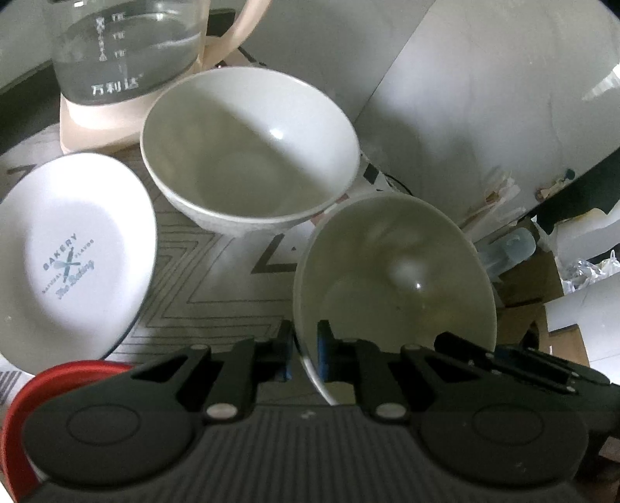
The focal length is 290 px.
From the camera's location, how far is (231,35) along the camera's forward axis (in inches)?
8.68

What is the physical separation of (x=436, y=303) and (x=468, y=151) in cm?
70.4

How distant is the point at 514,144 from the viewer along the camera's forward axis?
0.569 m

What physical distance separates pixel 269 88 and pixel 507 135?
68.5 centimetres

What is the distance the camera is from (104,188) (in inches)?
7.53

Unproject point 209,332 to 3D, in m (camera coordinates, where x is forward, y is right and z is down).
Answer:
(0.198, -0.070, 0.055)

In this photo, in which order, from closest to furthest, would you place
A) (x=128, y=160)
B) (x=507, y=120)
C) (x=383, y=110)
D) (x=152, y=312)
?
(x=152, y=312)
(x=128, y=160)
(x=507, y=120)
(x=383, y=110)

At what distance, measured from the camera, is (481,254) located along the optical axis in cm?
59.9

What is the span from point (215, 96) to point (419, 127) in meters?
0.773

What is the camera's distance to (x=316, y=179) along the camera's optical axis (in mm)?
231

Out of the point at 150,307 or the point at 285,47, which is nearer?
the point at 150,307

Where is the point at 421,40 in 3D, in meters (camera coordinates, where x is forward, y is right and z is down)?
(0.597, 0.332, -0.622)

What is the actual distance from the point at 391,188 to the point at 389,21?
1.890ft

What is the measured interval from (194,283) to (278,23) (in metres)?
0.487

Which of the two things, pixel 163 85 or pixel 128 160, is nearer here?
pixel 163 85

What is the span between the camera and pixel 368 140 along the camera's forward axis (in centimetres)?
96.1

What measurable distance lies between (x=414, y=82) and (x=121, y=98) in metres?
0.815

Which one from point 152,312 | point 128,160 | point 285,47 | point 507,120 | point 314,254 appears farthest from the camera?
point 507,120

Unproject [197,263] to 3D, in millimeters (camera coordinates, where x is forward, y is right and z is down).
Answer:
(213, -84, 5)

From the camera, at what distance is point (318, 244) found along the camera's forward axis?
6.56 inches

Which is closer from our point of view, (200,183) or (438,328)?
(438,328)

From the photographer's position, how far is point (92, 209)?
19.2 centimetres

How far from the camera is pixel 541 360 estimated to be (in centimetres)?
14.7
